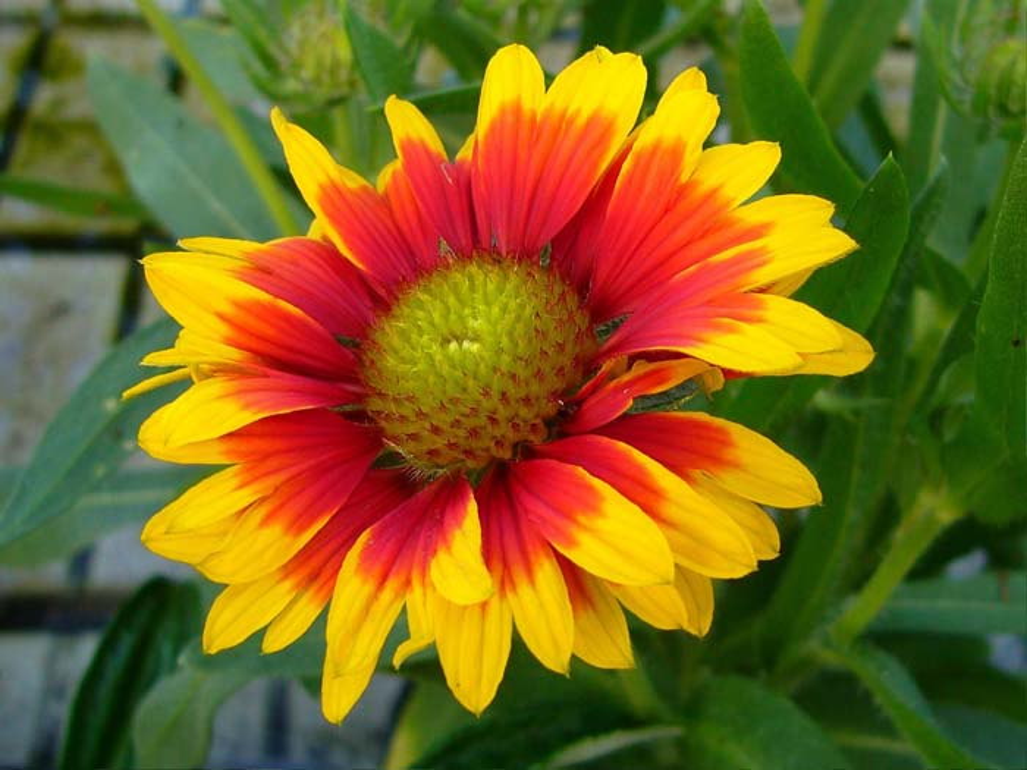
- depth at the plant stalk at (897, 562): 22.9 cm
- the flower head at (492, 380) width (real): 7.3 cm
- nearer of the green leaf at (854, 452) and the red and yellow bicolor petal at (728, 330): the red and yellow bicolor petal
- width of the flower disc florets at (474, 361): 2.5 cm
